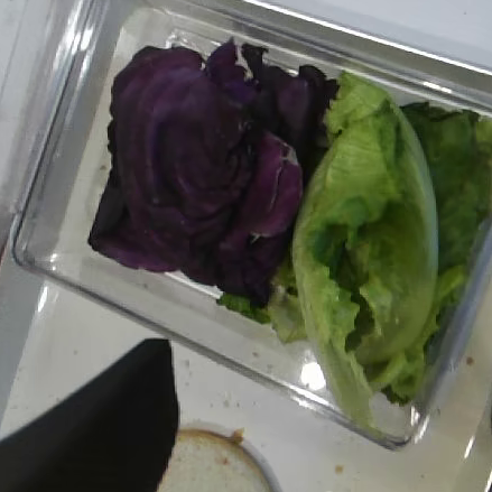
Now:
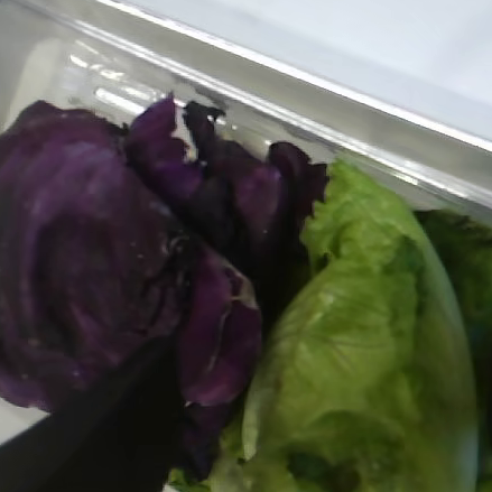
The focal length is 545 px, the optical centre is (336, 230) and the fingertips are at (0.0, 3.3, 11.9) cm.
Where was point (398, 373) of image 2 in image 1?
[387, 177]
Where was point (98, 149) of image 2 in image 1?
[192, 71]
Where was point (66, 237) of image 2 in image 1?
[173, 129]
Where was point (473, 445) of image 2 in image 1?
[435, 238]
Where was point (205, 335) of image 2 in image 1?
[267, 185]
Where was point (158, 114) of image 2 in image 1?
[225, 51]
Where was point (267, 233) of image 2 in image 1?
[301, 123]
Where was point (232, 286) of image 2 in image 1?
[282, 151]
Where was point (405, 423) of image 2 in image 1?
[392, 202]
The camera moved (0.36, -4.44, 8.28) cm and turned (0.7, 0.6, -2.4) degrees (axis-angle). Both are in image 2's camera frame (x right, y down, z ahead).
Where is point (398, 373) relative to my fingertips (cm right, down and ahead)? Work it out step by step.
In image 1: (387, 177)
Lens distortion: small
Without the rotation = (387, 177) rotated by (-0.7, -0.6, 2.4) degrees = (383, 186)
Disparity in y = 186 - 373 = -187 px
Pixels from centre = 186 - 230 = -44 px
Depth = (focal length * move down - pixels from centre * move ahead) / disparity = (545 * (-4.44) - (-44) * 8.28) / (-187) = (-2419.8 - (-364.32)) / (-187) = -2055.48 / (-187) = 11.0 cm
Right of the camera = (x - centre x) * depth / focal length = (398 - 336) * 11.0 / 545 = 1.3 cm
Down from the camera = (y - centre y) * depth / focal length = (373 - 230) * 11.0 / 545 = 2.9 cm
Offset = (right, down, depth) - fingertips = (1.3, 2.9, 11.0) - (0.0, 3.3, 11.9) = (1.3, -0.4, -0.9) cm
Would closing now pinch that exact spot? yes
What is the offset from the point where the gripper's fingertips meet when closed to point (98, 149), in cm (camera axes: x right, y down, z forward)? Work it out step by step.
In image 1: (192, 71)
Lens distortion: small
Without the rotation = (192, 71) rotated by (-0.7, -0.6, 2.4) degrees = (193, 72)
Disparity in x = 193 - 98 = 95 px
Pixels from centre = 193 - 336 = -143 px
Depth = (focal length * move right - pixels from centre * move ahead) / disparity = (545 * 0.36 - (-143) * 8.28) / 95 = (196.2 - (-1184.04)) / 95 = 1380.24 / 95 = 14.5 cm
Right of the camera = (x - centre x) * depth / focal length = (98 - 336) * 14.5 / 545 = -6.3 cm
Down from the camera = (y - centre y) * depth / focal length = (149 - 230) * 14.5 / 545 = -2.2 cm
Offset = (right, down, depth) - fingertips = (-6.3, -2.2, 14.5) - (0.0, 3.3, 11.9) = (-6.3, -5.5, 2.6) cm
Would closing now pinch that exact spot? no
